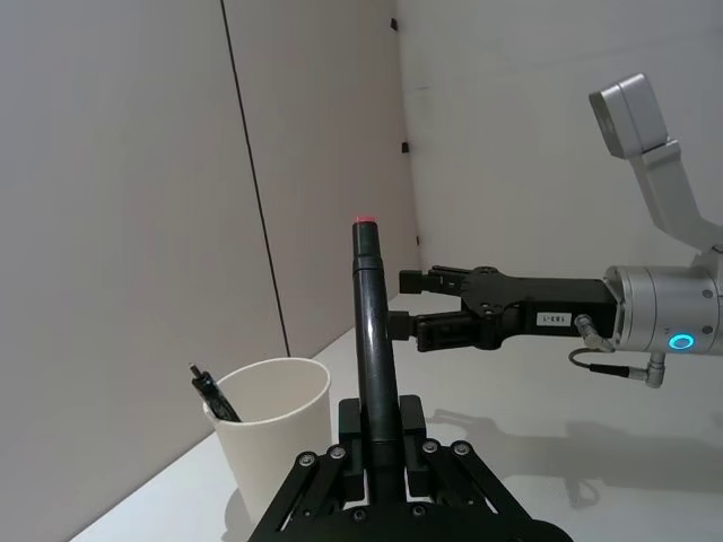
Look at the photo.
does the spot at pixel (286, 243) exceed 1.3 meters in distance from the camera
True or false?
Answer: false
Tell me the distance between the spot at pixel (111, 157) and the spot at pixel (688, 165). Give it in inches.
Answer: ~27.4 inches
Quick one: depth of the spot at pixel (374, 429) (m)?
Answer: ~0.158 meters
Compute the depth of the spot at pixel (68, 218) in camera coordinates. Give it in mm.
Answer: ~345 millimeters
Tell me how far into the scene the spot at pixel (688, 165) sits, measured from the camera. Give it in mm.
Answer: ~600 millimeters
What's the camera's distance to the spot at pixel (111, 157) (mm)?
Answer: ~372 millimeters
